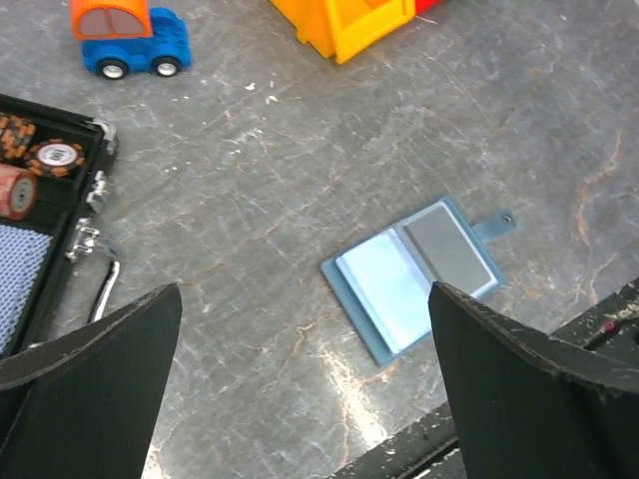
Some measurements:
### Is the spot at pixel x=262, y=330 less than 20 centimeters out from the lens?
nope

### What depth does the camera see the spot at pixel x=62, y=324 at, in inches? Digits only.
12.7

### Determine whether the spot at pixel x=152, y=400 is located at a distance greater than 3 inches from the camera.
yep

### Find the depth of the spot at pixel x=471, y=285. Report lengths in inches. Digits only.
16.0

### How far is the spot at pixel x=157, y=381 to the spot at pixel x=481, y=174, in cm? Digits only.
42.1

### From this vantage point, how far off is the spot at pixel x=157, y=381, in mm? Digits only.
123

